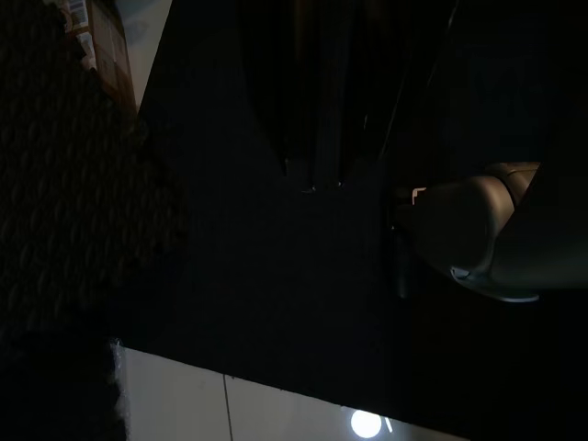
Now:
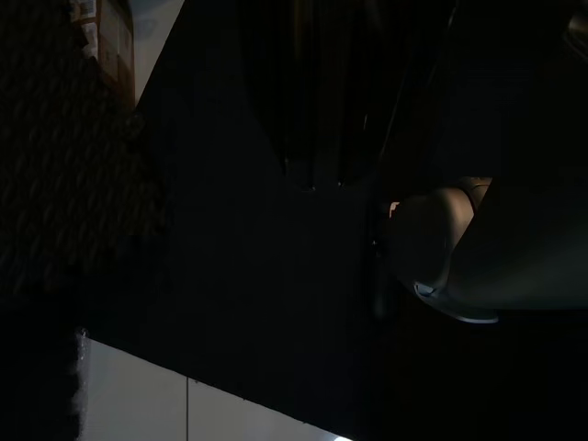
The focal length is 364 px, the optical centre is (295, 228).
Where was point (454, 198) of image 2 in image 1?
[489, 185]
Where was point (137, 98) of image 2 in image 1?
[138, 105]
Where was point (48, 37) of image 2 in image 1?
[48, 54]
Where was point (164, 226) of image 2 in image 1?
[182, 230]
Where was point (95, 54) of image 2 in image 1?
[93, 65]
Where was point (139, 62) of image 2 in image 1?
[135, 68]
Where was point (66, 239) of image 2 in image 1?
[94, 255]
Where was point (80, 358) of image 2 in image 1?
[117, 367]
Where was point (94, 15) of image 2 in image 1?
[86, 24]
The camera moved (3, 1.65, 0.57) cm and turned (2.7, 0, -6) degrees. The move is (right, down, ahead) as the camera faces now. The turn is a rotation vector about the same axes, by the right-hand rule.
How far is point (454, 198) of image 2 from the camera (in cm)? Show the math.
Same point in image 1: (489, 185)
Lens distortion: small
Without the rotation = (489, 185) rotated by (-2.7, 0, 6) degrees = (491, 223)
Parallax in x = 491 - 454 = 37 px
Pixels from centre = 491 - 295 = 196 px
Depth = (focal length × move right - pixels from centre × move ahead) / parallax = (364 × 3 - 196 × 0.57) / 37 = (1092 - 111.72) / 37 = 980.28 / 37 = 26.5 cm
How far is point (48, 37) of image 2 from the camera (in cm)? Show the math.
Same point in image 1: (48, 54)
Lens distortion: small
Without the rotation = (48, 54) rotated by (-2.7, 0, 6) degrees = (72, 51)
Parallax in x = 72 - 48 = 24 px
Pixels from centre = 72 - 295 = -223 px
Depth = (focal length × move right - pixels from centre × move ahead) / parallax = (364 × 3 - (-223) × 0.57) / 24 = (1092 - (-127.11)) / 24 = 1219.11 / 24 = 50.8 cm
